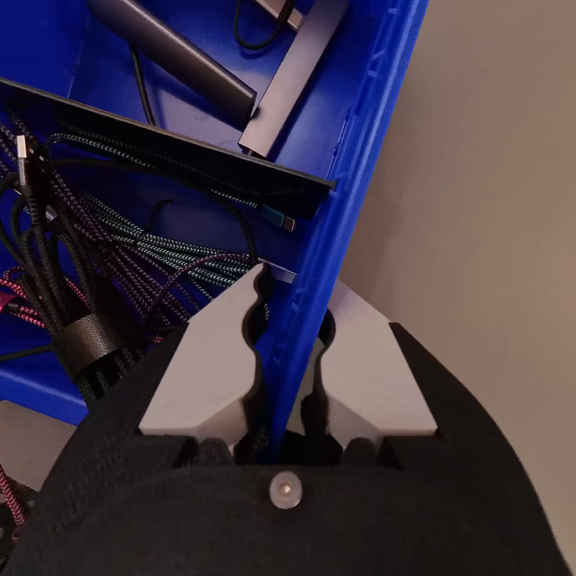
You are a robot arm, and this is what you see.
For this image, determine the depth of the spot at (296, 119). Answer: 18.0 cm.
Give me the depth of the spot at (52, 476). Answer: 5.4 cm.
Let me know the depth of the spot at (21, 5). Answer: 15.6 cm.
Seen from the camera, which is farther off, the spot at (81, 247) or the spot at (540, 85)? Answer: The spot at (540, 85).
